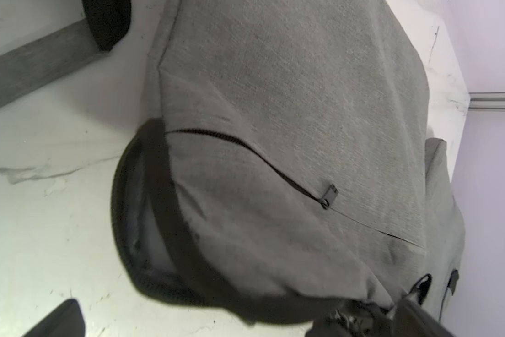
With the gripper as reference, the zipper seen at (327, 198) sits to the right.
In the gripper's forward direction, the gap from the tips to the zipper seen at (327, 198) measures 13.1 cm.
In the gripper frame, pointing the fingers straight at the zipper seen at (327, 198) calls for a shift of 6.4 cm to the right and 5.5 cm down.
